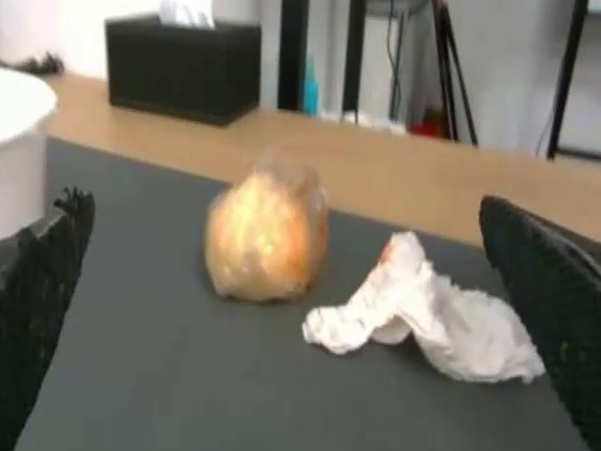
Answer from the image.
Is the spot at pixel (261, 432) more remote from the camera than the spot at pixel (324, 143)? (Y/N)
N.

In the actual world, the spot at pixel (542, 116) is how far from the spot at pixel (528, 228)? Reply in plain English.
About 2818 mm apart.

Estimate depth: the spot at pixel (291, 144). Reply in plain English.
It's about 610 mm away.

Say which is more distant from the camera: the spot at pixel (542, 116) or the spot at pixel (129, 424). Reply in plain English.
My answer is the spot at pixel (542, 116).

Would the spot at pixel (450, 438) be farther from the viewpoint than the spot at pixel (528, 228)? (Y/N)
Y.

